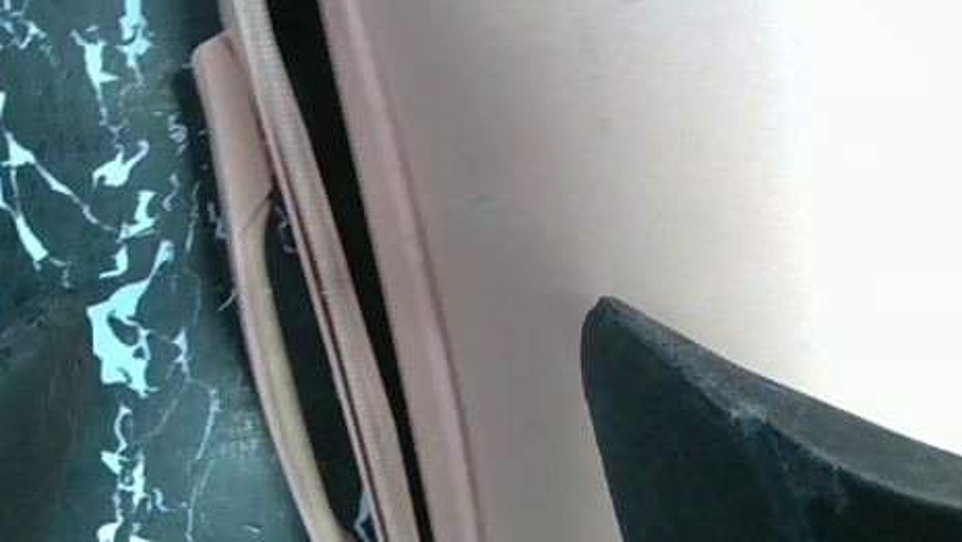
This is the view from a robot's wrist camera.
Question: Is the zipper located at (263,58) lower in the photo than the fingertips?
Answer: no

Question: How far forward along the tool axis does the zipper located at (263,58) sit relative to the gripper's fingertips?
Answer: 81 millimeters

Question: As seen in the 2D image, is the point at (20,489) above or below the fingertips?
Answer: below

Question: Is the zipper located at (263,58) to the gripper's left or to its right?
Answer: left

